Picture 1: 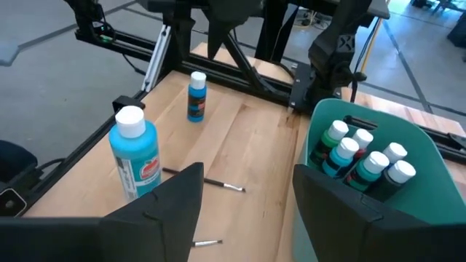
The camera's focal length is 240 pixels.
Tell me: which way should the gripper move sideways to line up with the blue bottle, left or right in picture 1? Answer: left
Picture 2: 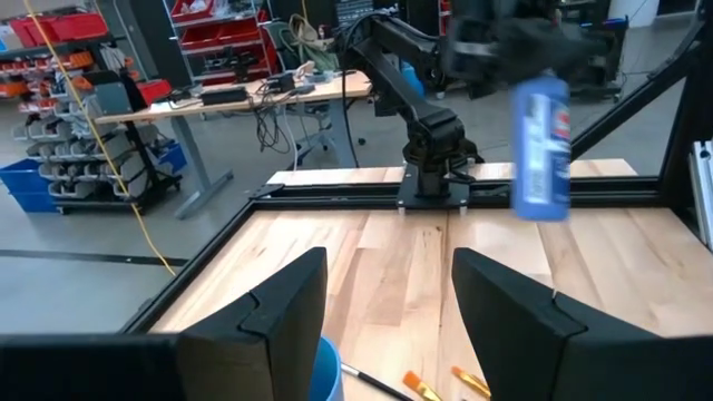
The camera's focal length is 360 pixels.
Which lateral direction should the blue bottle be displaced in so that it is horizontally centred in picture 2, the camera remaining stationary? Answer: left
